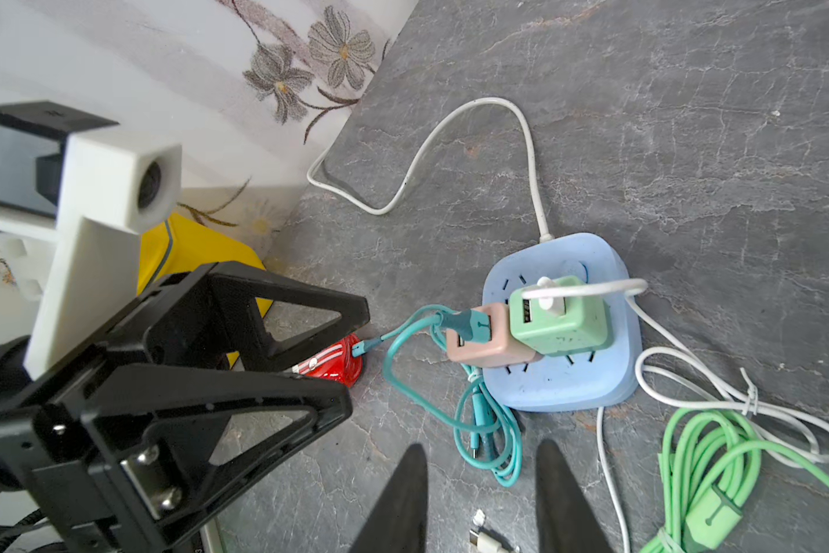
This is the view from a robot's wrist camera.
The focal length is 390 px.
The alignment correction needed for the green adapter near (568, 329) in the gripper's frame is 1.7 inches right and 1.1 inches down.
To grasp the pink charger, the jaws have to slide right.
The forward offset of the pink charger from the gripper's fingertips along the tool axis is 3.9 inches.
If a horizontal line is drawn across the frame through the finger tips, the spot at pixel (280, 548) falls below it.
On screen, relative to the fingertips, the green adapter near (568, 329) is higher.
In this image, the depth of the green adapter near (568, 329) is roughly 7.3 inches.
